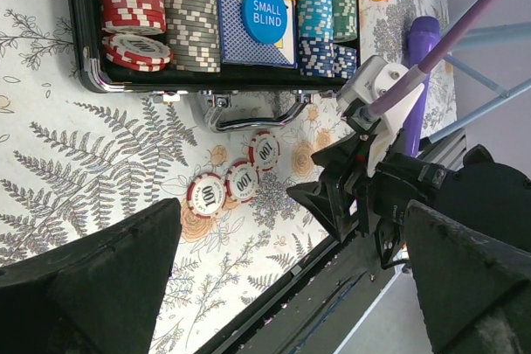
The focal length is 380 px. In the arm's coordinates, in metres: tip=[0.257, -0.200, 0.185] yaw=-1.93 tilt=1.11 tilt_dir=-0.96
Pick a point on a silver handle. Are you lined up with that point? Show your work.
Silver handle: pixel (219, 126)
Going straight down, the gripper lands at: (106, 178)
Error right in the picture ≈ 0.094 m
Error up in the picture ≈ 0.040 m
Picture right, in the arm's axes = (cos(yaw), sin(yaw)) = (cos(-1.93), sin(-1.93)) = (-0.352, -0.936)
Picture up, in the arm's axes = (-sin(yaw), cos(yaw)) = (0.936, -0.352)
Move = error right × picture right + error up × picture up = 0.094 × (-0.352, -0.936) + 0.040 × (0.936, -0.352) = (0.004, -0.102) m
New position = tip + move = (0.257, -0.200) + (0.004, -0.102) = (0.261, -0.302) m
Length of the move = √(0.004² + (-0.102)²) = 0.102 m
Lined up (within 0.02 m)? 0.102 ≥ 0.02, so no
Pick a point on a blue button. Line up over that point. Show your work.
Blue button: pixel (263, 10)
Going straight down, the gripper lands at: (106, 178)
Error right in the picture ≈ 0.117 m
Error up in the picture ≈ 0.139 m
Picture right, in the arm's axes = (cos(yaw), sin(yaw)) = (cos(-1.93), sin(-1.93)) = (-0.352, -0.936)
Picture up, in the arm's axes = (-sin(yaw), cos(yaw)) = (0.936, -0.352)
Move = error right × picture right + error up × picture up = 0.117 × (-0.352, -0.936) + 0.139 × (0.936, -0.352) = (0.089, -0.158) m
New position = tip + move = (0.257, -0.200) + (0.089, -0.158) = (0.346, -0.358) m
Length of the move = √(0.089² + (-0.158)²) = 0.181 m
Lined up before moving (within 0.02 m)? 0.181 ≥ 0.02, so no
